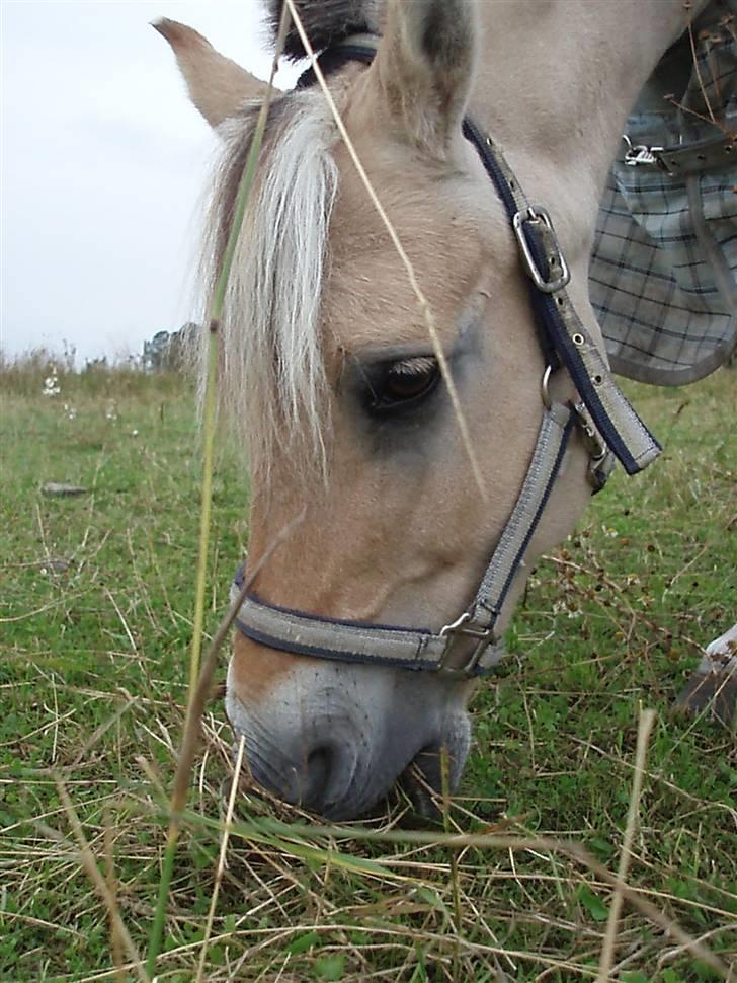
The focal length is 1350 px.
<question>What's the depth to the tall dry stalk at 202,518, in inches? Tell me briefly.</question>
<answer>The tall dry stalk at 202,518 appears at a camera distance of 30 in.</answer>
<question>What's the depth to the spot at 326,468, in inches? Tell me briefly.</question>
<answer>The spot at 326,468 appears at a camera distance of 42 in.</answer>
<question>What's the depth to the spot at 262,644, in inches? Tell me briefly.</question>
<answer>The spot at 262,644 appears at a camera distance of 43 in.</answer>
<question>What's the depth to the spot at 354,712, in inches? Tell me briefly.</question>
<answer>The spot at 354,712 appears at a camera distance of 42 in.</answer>
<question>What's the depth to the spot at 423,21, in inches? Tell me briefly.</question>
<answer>The spot at 423,21 appears at a camera distance of 41 in.</answer>
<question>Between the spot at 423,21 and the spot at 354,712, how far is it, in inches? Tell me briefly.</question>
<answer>Measured point to point, the spot at 354,712 and the spot at 423,21 are 22 in apart.</answer>
